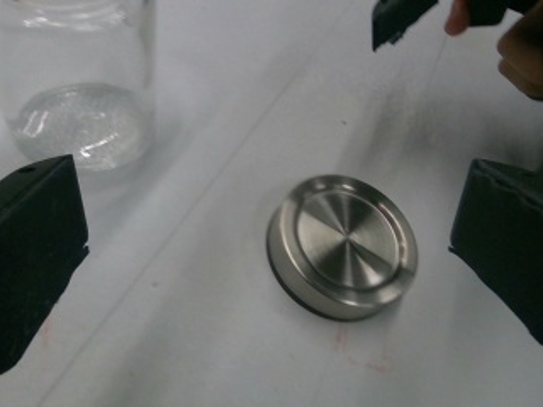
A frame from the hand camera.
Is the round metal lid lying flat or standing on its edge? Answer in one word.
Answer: Flat
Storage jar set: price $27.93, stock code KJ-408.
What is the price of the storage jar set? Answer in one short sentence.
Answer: The storage jar set costs $27.93.
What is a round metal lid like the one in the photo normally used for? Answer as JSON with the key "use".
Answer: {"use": "closing the top of a jar or container"}
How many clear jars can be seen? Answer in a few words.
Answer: Just one jar
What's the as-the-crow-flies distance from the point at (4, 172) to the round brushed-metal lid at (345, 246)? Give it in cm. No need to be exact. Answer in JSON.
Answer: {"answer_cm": 17}
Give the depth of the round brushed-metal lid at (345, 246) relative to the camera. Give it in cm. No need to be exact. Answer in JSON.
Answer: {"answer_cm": 18}
